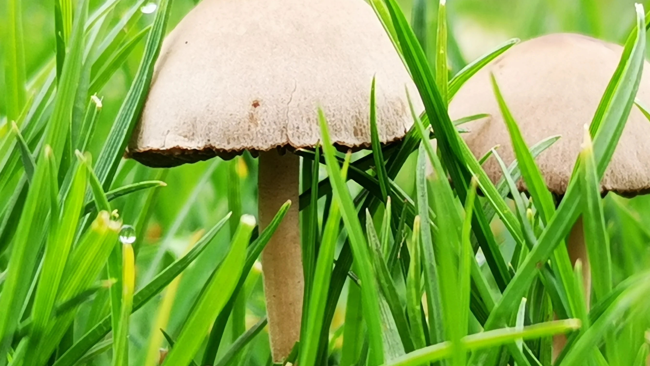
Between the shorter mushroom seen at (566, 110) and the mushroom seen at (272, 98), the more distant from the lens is the shorter mushroom.
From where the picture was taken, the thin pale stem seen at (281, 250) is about 0.147 m away.
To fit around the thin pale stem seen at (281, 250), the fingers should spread 0.004 m.
